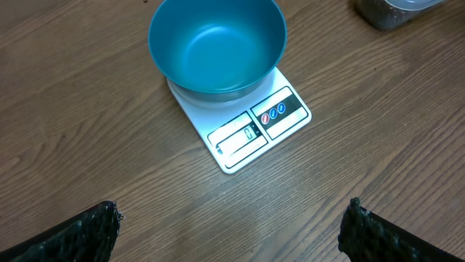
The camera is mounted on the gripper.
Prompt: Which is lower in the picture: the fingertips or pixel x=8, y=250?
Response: pixel x=8, y=250

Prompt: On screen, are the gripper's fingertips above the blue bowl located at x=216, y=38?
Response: no

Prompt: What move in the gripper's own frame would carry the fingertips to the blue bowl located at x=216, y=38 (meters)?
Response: left: 0.024 m, up: 0.042 m, forward: 0.303 m

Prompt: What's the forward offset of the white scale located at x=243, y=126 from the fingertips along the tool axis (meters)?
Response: 0.230 m

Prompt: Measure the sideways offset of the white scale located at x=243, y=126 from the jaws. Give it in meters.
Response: right: 0.014 m

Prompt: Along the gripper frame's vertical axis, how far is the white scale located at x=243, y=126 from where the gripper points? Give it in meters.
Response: down: 0.067 m

